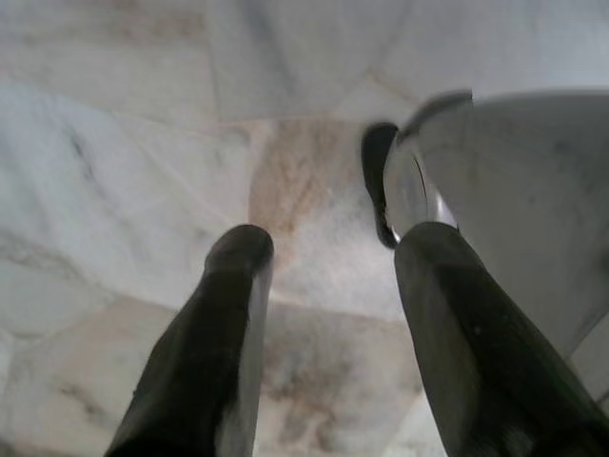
Q1. How far from pixel (130, 334) is pixel (260, 194) in cm? Round it.
A1. 36

Q2. How far from pixel (18, 157) is pixel (40, 70) in cm? Round it.
A2. 15

Q3. How far from pixel (328, 421) is pixel (363, 348) in cm? Round it.
A3. 16

Q4. Let me know the depth of pixel (403, 30). I need it in cm. Round it.
A4. 52

Q5. How much distance separates the camera from pixel (328, 421) in cm? Round it.
A5. 70

Q6. Depth of pixel (260, 194) from the viewer in cm? Round it.
A6. 60

Q7. depth from camera for pixel (363, 348)
I need it in cm. Round it.
A7. 65

Q8. Tell me the distance from the viewpoint to pixel (18, 157). I need it in cm. Round it.
A8. 62

